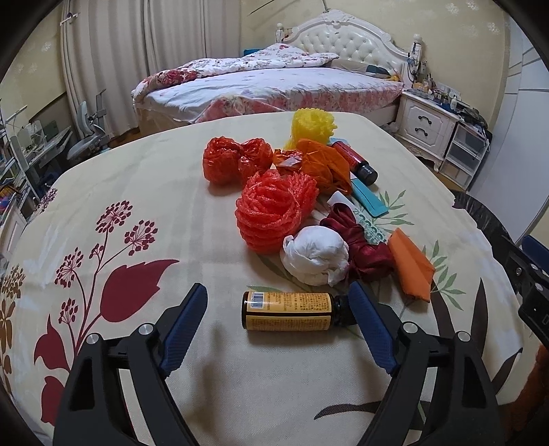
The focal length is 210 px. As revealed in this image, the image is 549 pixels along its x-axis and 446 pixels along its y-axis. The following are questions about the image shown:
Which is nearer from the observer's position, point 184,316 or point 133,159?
point 184,316

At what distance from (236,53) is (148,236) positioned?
3.379 meters

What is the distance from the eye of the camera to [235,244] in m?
0.168

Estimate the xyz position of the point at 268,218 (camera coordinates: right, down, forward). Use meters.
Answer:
(-0.005, -0.008, 0.130)

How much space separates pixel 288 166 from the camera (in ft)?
0.615

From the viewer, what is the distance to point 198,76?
950 mm

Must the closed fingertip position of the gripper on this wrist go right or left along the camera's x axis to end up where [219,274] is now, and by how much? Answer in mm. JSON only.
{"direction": "left", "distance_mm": 43}

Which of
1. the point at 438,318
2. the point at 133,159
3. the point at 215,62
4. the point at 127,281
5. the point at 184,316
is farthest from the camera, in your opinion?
the point at 215,62

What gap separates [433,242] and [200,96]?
79.1 centimetres

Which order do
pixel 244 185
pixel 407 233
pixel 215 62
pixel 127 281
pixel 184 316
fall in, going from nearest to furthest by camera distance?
pixel 184 316 → pixel 127 281 → pixel 407 233 → pixel 244 185 → pixel 215 62

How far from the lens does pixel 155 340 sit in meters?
0.065

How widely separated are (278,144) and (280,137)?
26 millimetres

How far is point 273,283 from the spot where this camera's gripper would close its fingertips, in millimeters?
15

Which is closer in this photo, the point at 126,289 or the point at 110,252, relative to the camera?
the point at 126,289

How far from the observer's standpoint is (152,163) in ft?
0.869

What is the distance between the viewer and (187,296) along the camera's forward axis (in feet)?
0.322

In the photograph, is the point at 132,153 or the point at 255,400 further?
the point at 132,153

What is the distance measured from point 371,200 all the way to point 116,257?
255 mm

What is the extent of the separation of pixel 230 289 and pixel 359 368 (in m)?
0.102

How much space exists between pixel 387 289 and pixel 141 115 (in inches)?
85.41

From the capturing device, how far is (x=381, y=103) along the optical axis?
1.126 metres

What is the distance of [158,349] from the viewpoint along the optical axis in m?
0.063

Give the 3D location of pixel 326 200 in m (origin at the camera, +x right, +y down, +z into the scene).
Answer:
(0.048, -0.030, 0.203)

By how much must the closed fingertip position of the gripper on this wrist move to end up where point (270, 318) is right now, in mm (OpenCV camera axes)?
(-4, 14, -22)

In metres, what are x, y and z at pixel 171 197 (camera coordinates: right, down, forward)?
(-0.118, -0.037, 0.210)

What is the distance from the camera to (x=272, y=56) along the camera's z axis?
1.703 m

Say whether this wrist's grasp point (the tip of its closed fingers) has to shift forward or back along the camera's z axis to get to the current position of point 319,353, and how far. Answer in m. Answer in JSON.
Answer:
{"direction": "back", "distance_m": 0.019}
